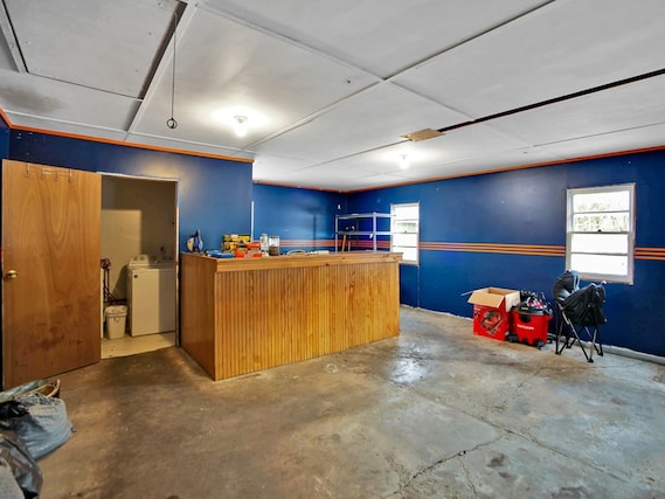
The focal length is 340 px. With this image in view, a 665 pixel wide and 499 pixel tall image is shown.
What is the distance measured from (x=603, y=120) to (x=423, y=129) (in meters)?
1.61

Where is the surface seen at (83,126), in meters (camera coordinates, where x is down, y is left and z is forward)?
(-1.24, 2.50, 3.51)

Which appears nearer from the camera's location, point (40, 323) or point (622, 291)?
point (40, 323)

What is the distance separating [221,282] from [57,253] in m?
1.66

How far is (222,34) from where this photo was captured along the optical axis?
6.12 feet

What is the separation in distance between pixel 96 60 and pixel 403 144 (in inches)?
117

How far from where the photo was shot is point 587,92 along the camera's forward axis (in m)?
2.50

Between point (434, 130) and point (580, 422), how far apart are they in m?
2.84

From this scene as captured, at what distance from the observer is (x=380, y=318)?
464 cm

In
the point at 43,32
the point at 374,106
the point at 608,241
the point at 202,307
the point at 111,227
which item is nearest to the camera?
the point at 43,32

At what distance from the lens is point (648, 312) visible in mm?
4028

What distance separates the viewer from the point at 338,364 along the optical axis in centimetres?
377

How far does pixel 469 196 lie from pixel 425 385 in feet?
12.2

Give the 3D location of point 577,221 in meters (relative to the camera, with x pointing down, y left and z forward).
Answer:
(-0.39, -3.42, 4.66)

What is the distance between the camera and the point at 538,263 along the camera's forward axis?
198 inches

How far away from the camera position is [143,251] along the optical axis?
5.35 metres

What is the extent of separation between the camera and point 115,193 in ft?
17.0

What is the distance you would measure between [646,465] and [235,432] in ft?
8.83

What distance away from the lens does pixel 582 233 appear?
4593 mm

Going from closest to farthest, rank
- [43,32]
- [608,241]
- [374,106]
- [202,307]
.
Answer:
1. [43,32]
2. [374,106]
3. [202,307]
4. [608,241]

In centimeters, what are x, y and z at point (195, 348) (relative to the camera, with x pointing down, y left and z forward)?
(111, 152, 385)

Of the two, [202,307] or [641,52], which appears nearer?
[641,52]

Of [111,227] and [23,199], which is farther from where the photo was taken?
[111,227]
